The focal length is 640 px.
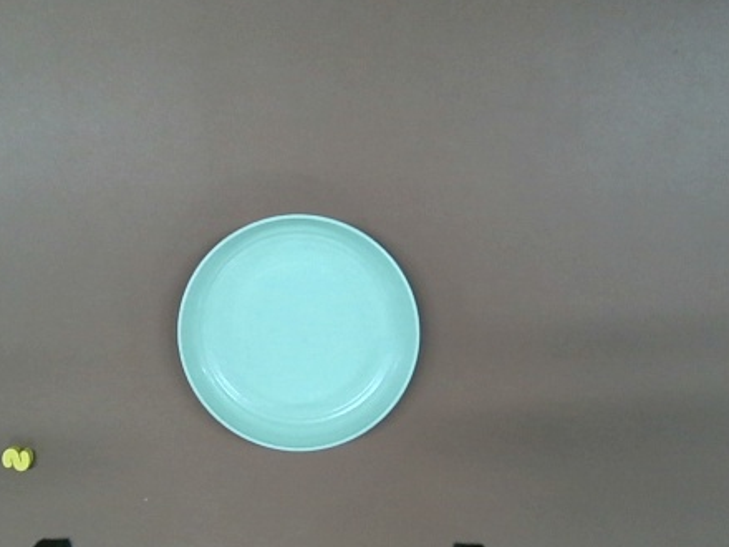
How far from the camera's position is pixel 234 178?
0.53m

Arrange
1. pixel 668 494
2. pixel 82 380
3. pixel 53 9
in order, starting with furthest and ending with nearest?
pixel 668 494 > pixel 82 380 > pixel 53 9

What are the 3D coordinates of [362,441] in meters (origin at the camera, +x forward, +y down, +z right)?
(0.561, 0.149, -0.002)

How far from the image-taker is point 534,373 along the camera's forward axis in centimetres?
56.2

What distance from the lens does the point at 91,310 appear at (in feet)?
1.75

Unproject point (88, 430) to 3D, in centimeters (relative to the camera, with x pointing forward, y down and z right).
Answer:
(54.6, 14.0, -24.7)

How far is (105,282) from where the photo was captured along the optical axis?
0.53m

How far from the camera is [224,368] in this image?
0.54 metres

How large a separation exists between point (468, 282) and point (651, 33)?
0.785 feet

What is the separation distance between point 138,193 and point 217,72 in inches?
4.63

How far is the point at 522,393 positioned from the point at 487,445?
5.5 centimetres

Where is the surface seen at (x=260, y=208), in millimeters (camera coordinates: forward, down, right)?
(533, -54, -86)

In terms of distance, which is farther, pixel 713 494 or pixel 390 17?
pixel 713 494

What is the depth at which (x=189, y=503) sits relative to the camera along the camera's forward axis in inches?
22.01

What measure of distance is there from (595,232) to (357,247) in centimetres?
19.9

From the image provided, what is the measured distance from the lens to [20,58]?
1.667 feet

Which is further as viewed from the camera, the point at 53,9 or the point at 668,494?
the point at 668,494

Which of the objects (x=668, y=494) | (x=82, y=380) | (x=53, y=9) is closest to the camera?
(x=53, y=9)

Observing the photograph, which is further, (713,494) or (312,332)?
(713,494)

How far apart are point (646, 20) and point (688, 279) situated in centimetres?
21.0

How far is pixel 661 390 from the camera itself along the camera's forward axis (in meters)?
0.57

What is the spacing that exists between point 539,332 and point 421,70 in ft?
0.78

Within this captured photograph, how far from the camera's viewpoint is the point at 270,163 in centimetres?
52.9
